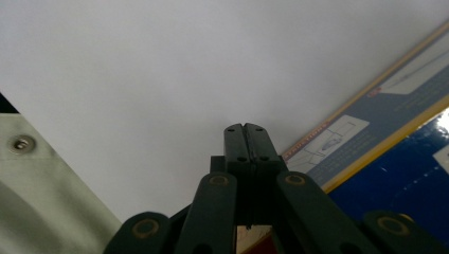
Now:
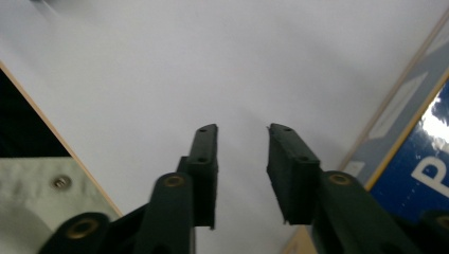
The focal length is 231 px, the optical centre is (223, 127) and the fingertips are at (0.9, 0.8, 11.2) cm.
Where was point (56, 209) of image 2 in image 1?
[21, 174]
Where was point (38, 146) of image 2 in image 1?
out of view
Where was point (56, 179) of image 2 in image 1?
[16, 140]
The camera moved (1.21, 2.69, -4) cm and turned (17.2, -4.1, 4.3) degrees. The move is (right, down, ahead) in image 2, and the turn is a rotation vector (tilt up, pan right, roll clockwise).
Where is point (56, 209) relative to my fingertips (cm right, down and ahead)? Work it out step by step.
Match in image 1: (21, 174)
Lens distortion: small
Without the rotation = (21, 174) rotated by (-17.2, 4.1, -4.3) degrees = (33, 264)
Shift in y = 264 - 209 = 55 px
Pixels from centre = 264 - 127 = 137 px
Depth = (focal length × move down - pixels from centre × move ahead) / shift = (231 × 2.69 - 137 × (-4)) / 55 = (621.39 - (-548)) / 55 = 1169.39 / 55 = 21.3 cm
Right of the camera ≈ -15.6 cm
Down from the camera ≈ 7.6 cm
Offset = (right, down, depth) - fingertips = (-15.6, 7.6, 21.3) - (0.9, 0.8, 11.2) = (-16.5, 6.8, 10.1) cm
Between the fingers? no
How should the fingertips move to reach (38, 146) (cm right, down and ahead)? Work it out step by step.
Match in image 1: out of view, so can't triangulate
Estimated depth ≈ 22.3 cm
Right of the camera ≈ -18.1 cm
Down from the camera ≈ 1.9 cm
Offset = (right, down, depth) - fingertips = (-18.1, 1.9, 22.3) - (0.9, 0.8, 11.2) = (-19.0, 1.1, 11.1) cm
Between the fingers? no
